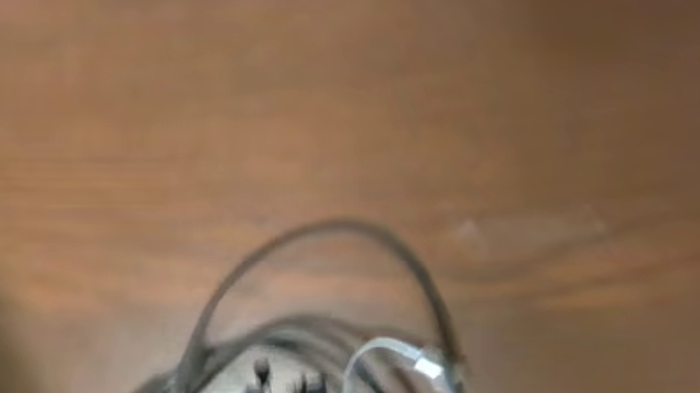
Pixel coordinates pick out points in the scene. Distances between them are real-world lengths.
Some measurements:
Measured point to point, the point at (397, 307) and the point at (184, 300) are 0.132 m apart.
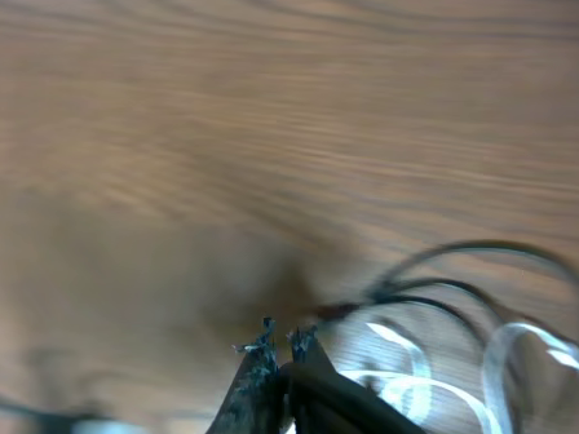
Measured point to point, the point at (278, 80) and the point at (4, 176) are 0.405 m apart.
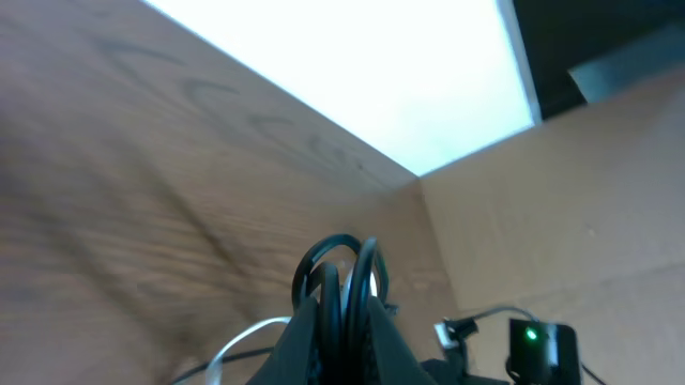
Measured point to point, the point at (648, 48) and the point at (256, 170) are 0.867 m apart.
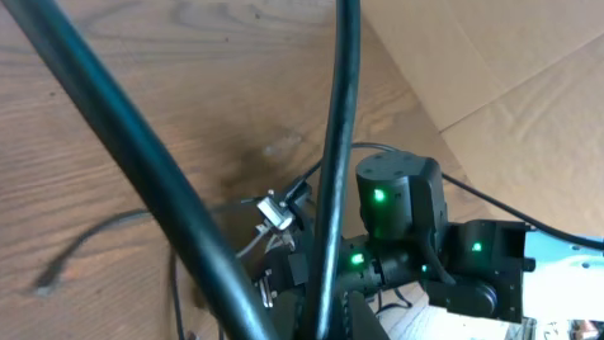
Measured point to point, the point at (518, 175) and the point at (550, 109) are 0.154 m apart.
